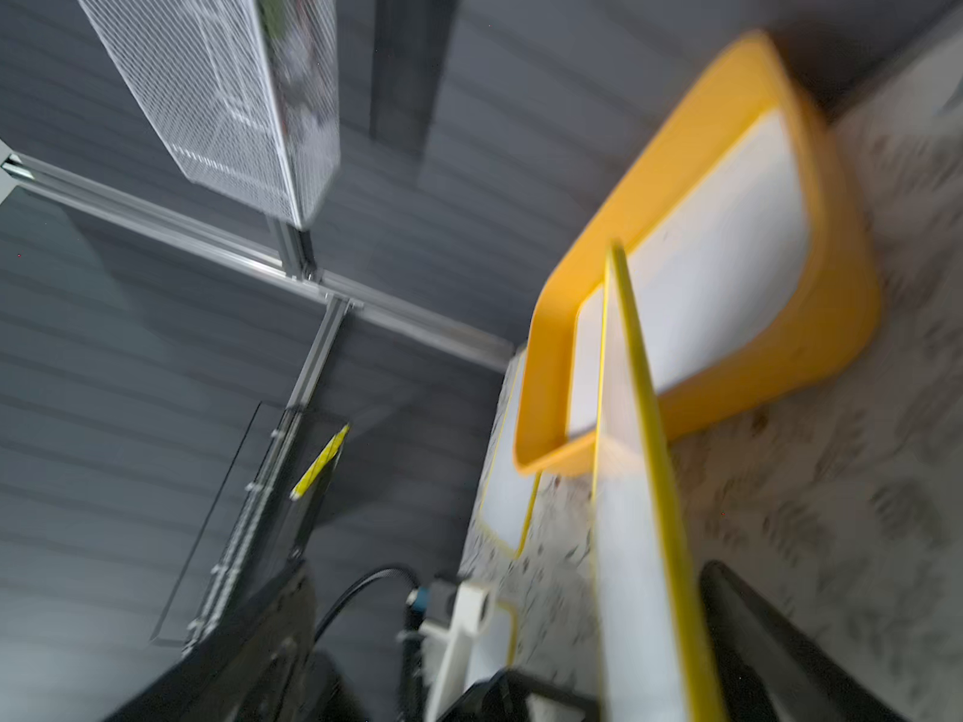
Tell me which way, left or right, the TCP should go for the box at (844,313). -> right
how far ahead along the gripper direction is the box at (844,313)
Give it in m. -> 0.127
